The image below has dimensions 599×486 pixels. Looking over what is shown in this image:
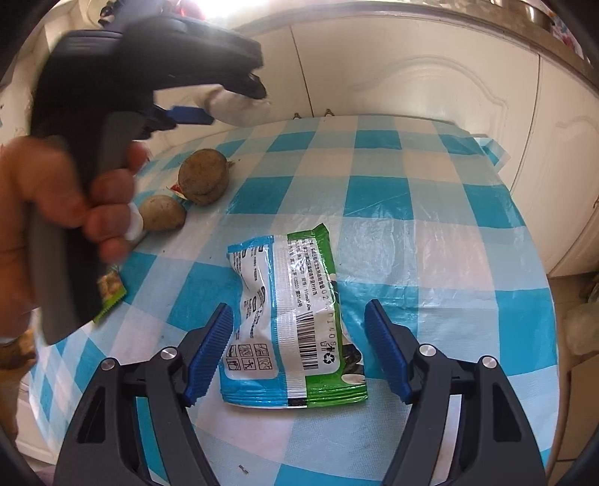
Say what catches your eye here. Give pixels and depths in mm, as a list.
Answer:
- small green wrapper (111, 295): 163 mm
- table (431, 243): 143 mm

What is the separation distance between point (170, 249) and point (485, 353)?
0.261 m

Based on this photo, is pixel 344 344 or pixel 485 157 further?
pixel 485 157

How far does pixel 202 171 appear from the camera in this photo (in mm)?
231

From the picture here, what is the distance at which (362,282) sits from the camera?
0.138 metres

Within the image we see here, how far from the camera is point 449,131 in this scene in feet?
0.785

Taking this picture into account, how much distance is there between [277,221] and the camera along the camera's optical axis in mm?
189

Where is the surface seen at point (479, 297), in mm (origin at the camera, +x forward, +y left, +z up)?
(110, -111, -31)

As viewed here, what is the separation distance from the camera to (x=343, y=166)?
22.1cm

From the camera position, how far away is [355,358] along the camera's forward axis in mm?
101

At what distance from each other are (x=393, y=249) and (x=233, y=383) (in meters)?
0.128

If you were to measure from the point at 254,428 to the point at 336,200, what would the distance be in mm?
176

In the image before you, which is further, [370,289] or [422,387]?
[370,289]

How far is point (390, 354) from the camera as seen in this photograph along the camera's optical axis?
0.079 m

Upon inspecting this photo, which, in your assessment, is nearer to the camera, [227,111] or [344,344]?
[344,344]

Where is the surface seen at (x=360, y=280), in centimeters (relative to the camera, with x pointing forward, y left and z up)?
(13.9, -3.7, -2.0)

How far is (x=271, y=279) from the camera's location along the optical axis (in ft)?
0.420

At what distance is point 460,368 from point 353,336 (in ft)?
0.206
